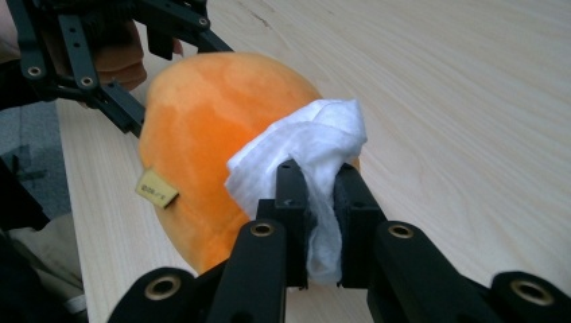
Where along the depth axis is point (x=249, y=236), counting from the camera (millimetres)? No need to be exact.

about 66 mm

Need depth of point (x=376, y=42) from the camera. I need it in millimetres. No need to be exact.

about 332 mm

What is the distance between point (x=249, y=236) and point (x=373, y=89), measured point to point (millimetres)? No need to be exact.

about 255 mm

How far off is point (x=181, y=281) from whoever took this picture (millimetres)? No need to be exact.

about 56 mm

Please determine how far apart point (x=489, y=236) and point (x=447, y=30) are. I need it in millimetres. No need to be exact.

about 251 mm

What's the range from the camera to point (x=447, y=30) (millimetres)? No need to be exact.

about 334 mm

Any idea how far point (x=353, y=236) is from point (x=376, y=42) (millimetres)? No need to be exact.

about 313 mm

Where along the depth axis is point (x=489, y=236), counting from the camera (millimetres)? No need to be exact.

about 191 mm

